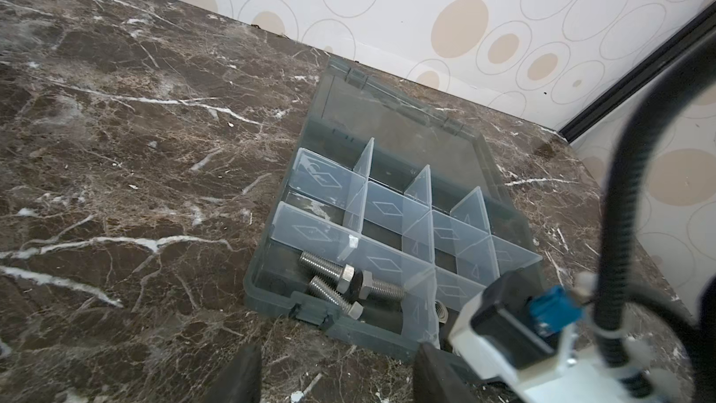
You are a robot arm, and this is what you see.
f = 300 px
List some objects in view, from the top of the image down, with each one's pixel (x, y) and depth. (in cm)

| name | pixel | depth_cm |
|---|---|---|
| clear plastic organizer box | [450, 258] | 35.4 |
| silver metal bolt | [342, 276] | 26.1 |
| silver metal bolt | [317, 286] | 25.7 |
| silver metal bolt | [370, 286] | 26.6 |

